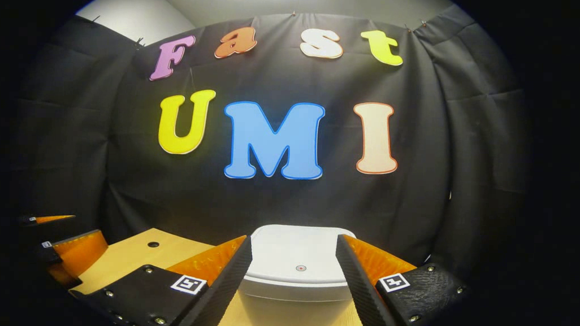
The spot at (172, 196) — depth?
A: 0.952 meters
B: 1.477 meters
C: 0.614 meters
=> C
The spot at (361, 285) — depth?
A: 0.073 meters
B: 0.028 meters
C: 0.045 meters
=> A
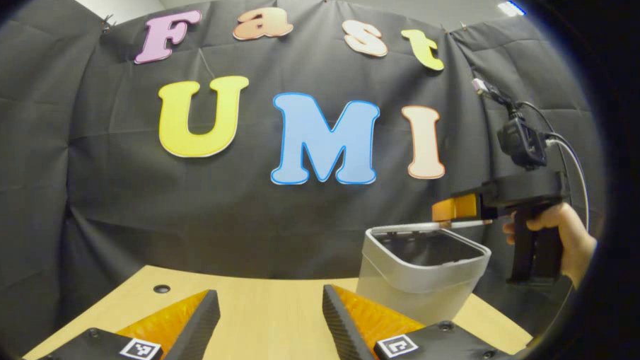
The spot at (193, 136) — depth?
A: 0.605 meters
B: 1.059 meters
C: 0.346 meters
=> A
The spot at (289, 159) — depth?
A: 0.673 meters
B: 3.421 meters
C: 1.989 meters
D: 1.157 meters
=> A
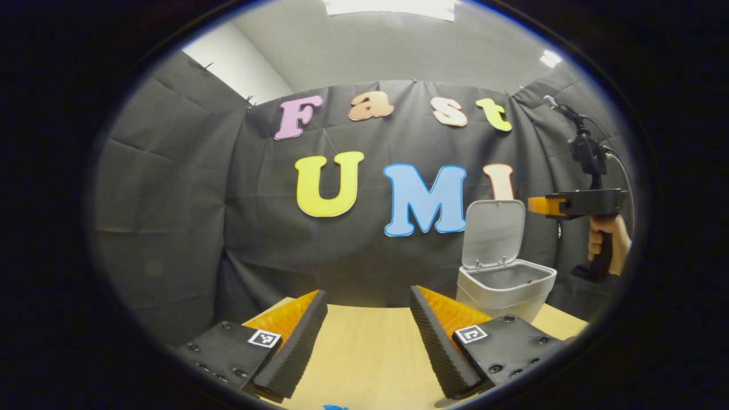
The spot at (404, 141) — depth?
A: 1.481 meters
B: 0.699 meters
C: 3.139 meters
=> B
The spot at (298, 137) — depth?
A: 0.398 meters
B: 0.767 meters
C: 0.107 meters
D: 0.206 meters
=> B
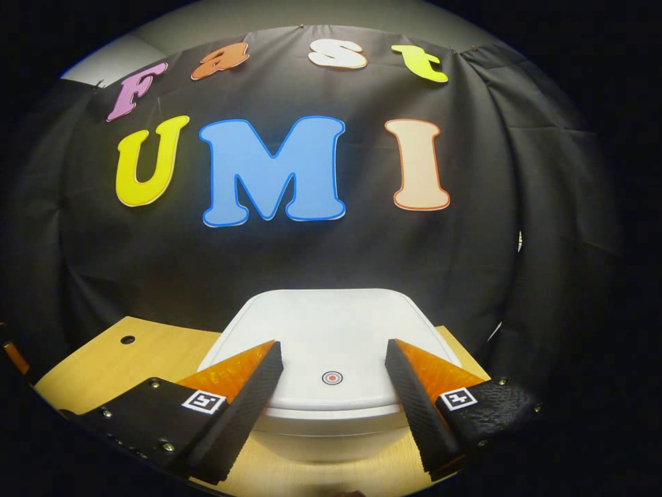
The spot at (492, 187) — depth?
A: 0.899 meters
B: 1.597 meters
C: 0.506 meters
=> C
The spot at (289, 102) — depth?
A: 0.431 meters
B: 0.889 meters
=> A
